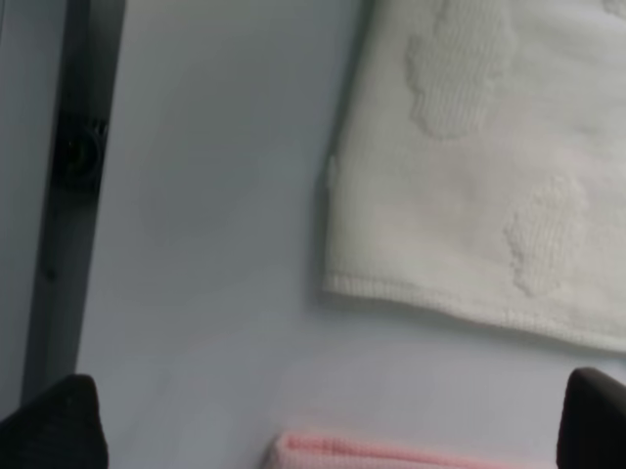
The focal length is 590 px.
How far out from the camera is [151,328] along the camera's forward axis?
0.666 ft

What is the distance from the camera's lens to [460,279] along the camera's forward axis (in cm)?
19.9

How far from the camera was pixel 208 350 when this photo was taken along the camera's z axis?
0.671 ft

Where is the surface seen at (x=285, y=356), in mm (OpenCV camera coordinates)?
(-10, 41, 206)

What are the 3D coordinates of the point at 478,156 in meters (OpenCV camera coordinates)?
(0.053, -0.026, 0.195)

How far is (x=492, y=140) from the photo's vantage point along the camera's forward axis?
7.66 inches

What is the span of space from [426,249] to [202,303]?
0.253 feet

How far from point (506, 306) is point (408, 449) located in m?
0.061

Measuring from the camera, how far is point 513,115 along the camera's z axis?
0.638 ft

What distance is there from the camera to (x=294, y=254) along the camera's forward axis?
200mm

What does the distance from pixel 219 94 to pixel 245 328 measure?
7.9cm

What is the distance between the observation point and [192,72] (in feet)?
0.628

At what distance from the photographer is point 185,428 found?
0.684 feet

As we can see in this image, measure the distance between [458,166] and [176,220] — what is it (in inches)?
3.71

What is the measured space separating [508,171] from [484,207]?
0.046 ft

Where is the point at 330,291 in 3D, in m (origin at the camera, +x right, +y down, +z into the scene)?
(0.005, 0.019, 0.202)

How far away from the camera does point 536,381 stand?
21.2 centimetres

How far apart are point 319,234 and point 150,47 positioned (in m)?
0.081
